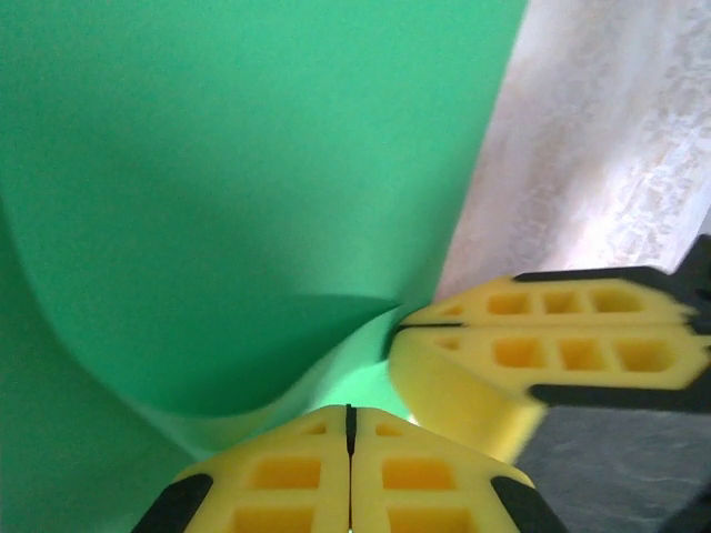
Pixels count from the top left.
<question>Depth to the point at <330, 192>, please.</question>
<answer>About 8.0 cm.</answer>
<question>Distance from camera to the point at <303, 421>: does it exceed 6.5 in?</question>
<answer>no</answer>
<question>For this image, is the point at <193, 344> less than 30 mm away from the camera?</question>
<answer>no</answer>
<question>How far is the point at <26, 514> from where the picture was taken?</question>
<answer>About 6.4 cm from the camera.</answer>
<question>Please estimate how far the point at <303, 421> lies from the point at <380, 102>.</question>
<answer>My estimate is 6.1 cm.</answer>
